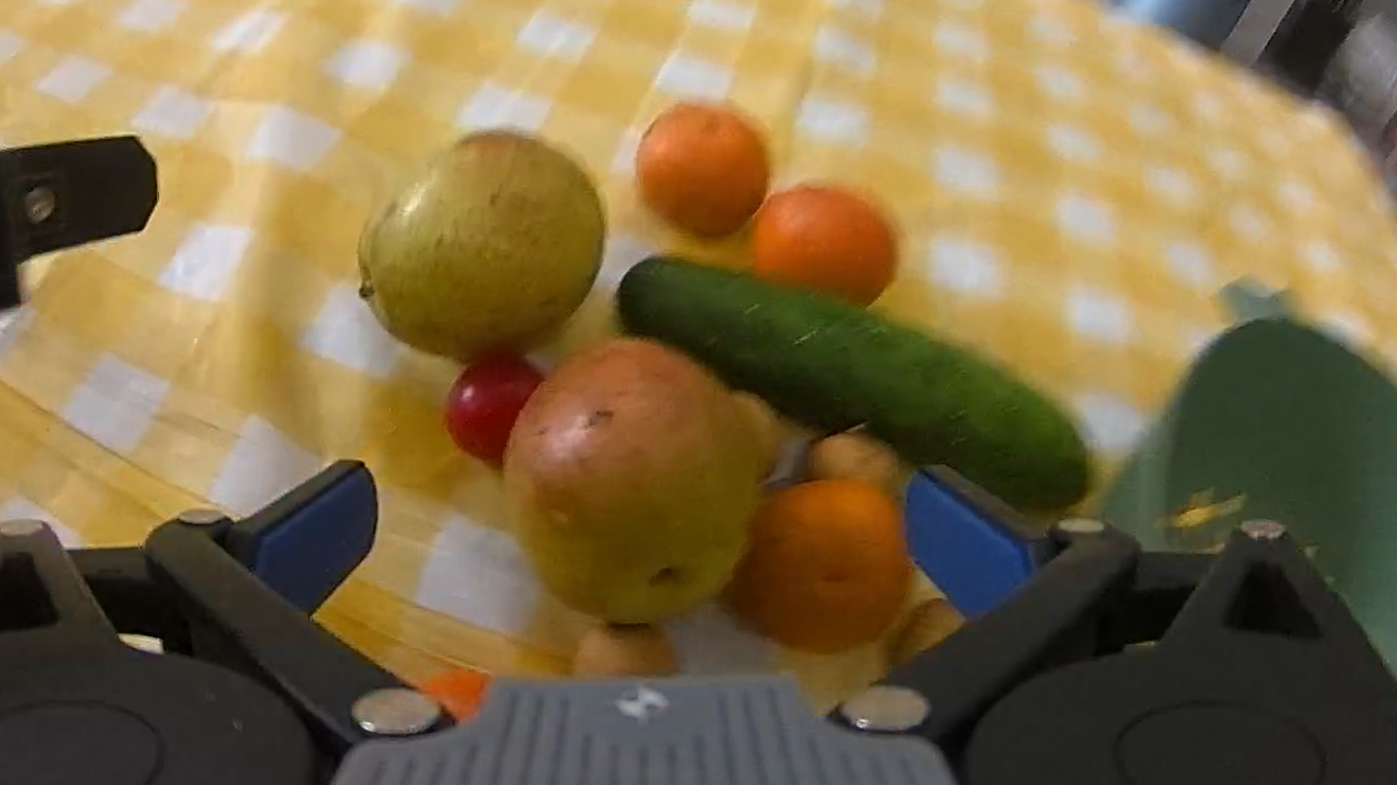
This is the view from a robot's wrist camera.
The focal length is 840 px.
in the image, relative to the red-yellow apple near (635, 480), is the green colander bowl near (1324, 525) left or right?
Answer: Right.
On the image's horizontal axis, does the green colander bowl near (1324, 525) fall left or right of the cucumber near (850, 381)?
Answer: Right.
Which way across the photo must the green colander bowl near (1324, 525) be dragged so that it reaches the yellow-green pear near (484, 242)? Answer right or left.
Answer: Left.
